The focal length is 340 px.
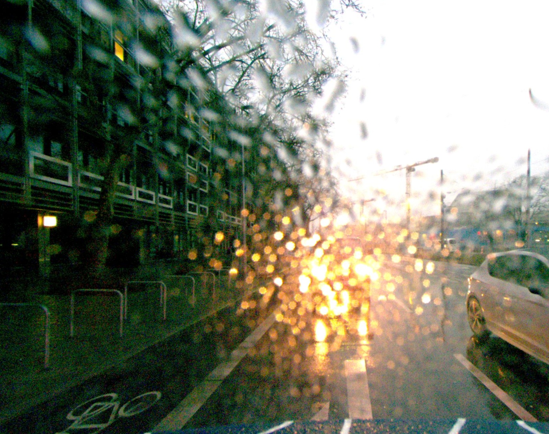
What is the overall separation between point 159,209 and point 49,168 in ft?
26.8

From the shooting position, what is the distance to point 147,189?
3056 centimetres

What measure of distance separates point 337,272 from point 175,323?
166 inches

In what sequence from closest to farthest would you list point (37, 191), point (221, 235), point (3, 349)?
1. point (3, 349)
2. point (37, 191)
3. point (221, 235)

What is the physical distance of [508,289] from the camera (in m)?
3.94

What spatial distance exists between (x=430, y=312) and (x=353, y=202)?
2194 inches

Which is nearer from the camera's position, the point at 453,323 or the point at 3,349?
the point at 453,323

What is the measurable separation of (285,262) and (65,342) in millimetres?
30730

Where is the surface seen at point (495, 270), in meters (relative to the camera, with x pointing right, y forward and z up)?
(3.43, 4.56, -0.81)

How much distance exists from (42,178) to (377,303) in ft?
50.7

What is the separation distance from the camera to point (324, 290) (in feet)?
30.7

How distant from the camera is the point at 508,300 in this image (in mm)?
3821

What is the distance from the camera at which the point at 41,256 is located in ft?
61.4

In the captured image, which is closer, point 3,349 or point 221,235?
point 3,349

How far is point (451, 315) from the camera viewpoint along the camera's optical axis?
6.78 m

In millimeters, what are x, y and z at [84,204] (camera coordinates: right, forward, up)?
(-9802, 21117, 505)

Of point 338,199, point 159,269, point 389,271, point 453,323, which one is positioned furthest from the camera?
point 338,199

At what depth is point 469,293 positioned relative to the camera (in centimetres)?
504

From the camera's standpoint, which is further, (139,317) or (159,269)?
(159,269)

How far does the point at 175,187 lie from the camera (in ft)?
107

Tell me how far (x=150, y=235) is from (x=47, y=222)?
8866mm

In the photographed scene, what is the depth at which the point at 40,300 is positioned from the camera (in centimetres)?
1193

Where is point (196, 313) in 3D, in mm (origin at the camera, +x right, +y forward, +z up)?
(-1936, 9371, -2589)
